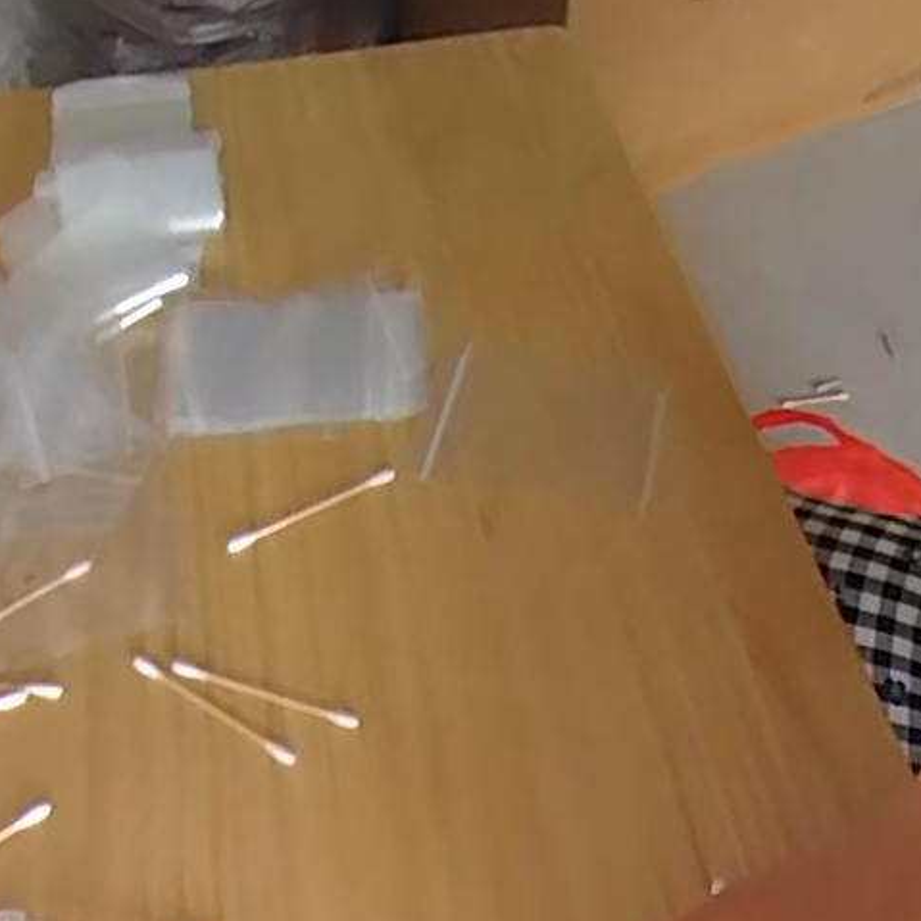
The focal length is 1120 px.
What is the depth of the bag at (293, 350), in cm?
49.9
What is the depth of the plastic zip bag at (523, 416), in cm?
49.2
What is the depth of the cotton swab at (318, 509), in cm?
45.5
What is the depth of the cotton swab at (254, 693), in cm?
40.8
